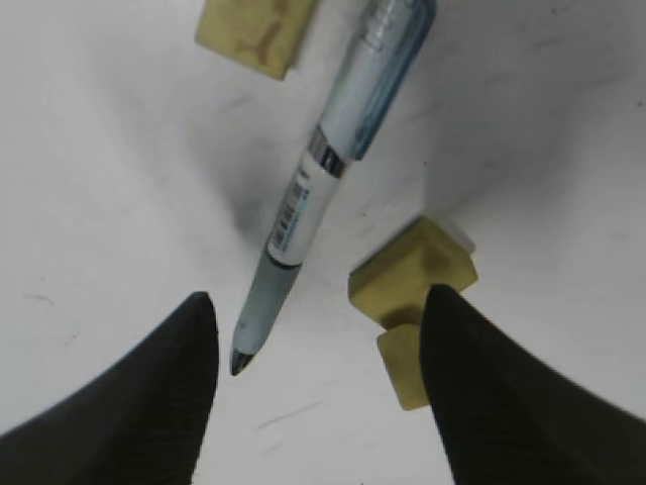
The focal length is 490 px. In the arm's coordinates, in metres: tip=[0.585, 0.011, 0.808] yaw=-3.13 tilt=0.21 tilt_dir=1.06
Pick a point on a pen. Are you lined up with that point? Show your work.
Pen: at (323, 183)
Spot straight below the gripper: (330, 238)
Gap right in the image ~ -0.003 m
Gap up in the image ~ 0.021 m
Image right, in the arm's axes = (cos(yaw), sin(yaw)) = (cos(-3.13), sin(-3.13)) = (-1.000, -0.012)
Image up, in the arm's axes = (-sin(yaw), cos(yaw)) = (0.012, -1.000)
Move = gap right * image right + gap up * image up = -0.003 * (-1.000, -0.012) + 0.021 * (0.012, -1.000) = (0.003, -0.021) m
New position = tip + move = (0.585, 0.011) + (0.003, -0.021) = (0.588, -0.010) m
Length of the move = sqrt(0.003**2 + (-0.021)**2) = 0.021 m
Lined up (within 0.02 m)? 0.021 >= 0.02, so no
